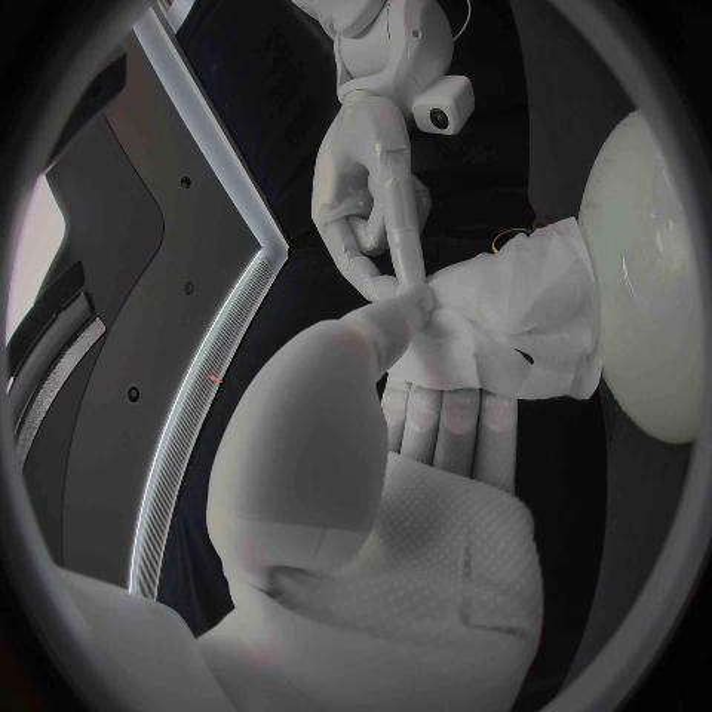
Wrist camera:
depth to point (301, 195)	1.103 meters
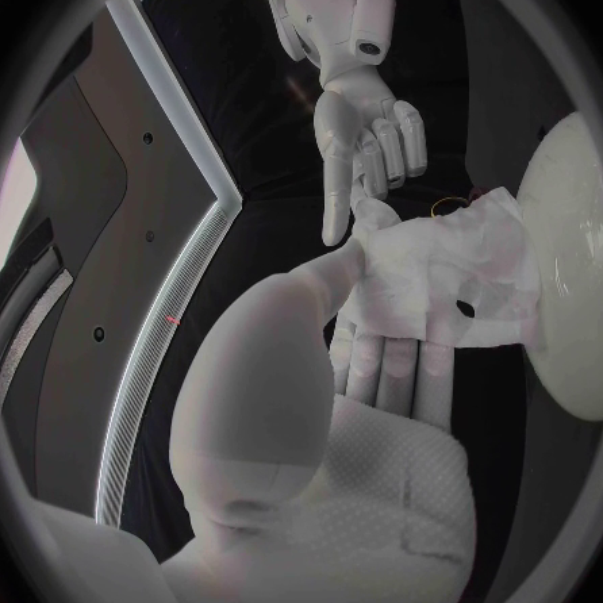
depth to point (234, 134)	1.040 meters
